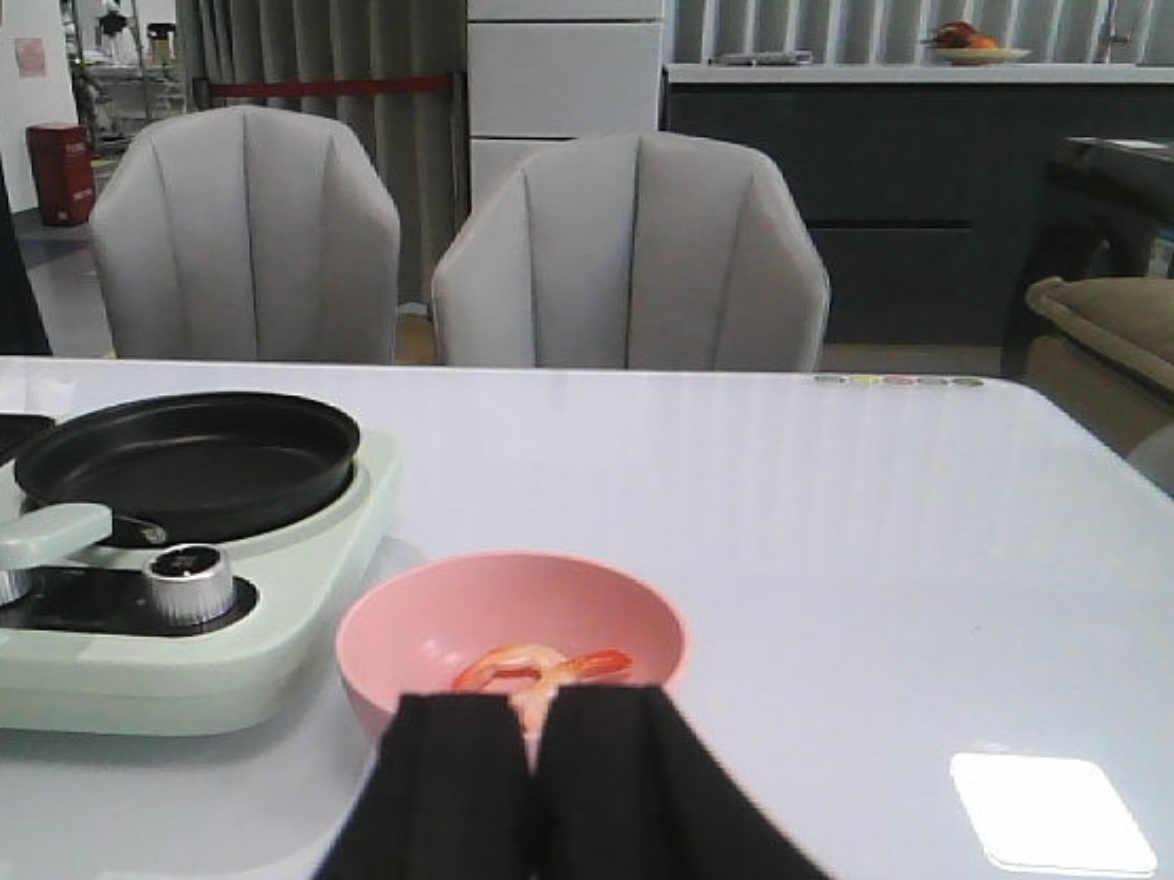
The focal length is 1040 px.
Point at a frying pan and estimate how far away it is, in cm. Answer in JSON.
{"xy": [187, 453], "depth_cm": 57.2}
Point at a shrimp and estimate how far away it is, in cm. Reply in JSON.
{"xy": [542, 663], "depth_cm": 44.0}
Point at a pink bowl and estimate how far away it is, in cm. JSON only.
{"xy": [451, 599], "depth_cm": 44.3}
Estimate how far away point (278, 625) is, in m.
0.399
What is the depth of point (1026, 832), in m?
0.381
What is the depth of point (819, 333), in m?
1.203
